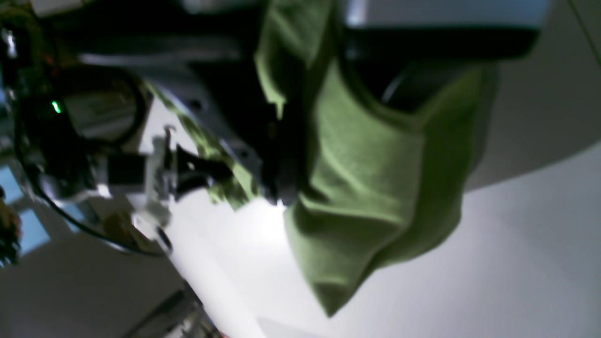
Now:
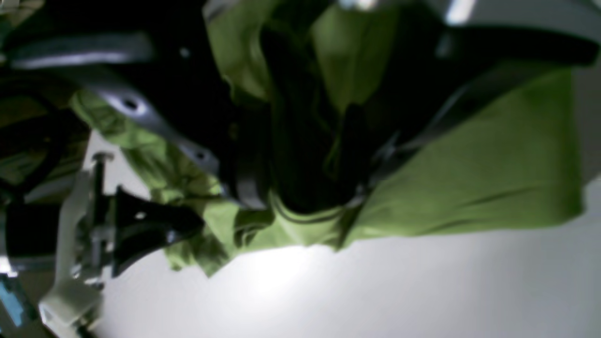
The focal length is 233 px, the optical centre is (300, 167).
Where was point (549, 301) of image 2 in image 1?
[436, 262]
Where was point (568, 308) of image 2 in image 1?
[451, 272]
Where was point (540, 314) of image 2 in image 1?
[431, 269]
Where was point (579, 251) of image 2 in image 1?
[456, 237]
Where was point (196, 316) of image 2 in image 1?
[229, 232]
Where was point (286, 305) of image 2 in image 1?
[285, 235]
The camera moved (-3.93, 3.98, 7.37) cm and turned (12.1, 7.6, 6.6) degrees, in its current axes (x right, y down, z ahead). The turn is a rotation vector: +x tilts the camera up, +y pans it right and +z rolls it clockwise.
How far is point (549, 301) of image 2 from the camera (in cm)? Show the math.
Match in image 1: (436, 262)
Lens distortion: too large to triangulate
Depth by eye ~ 13.6 cm
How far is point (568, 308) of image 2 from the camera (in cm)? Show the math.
Match in image 1: (451, 272)
Lens distortion: too large to triangulate
Depth by eye ~ 13.0 cm
